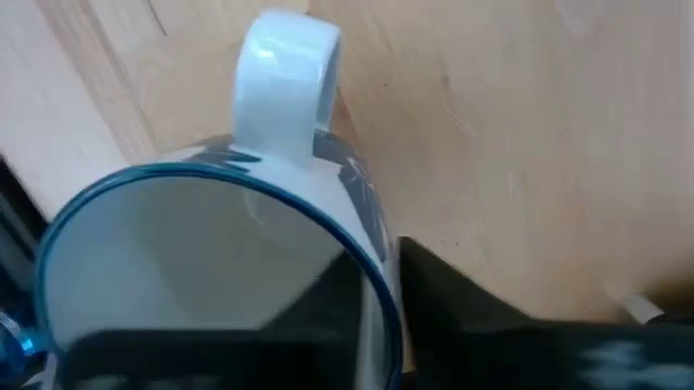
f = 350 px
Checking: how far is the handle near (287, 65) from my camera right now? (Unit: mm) 91 millimetres.
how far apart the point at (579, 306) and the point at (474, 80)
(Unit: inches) 5.4 inches.
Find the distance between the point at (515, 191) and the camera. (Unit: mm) 174 millimetres.
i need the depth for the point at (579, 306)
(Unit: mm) 193 millimetres.
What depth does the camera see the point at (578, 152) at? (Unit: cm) 16.3 centimetres.
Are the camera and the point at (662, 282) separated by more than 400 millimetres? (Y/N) N.
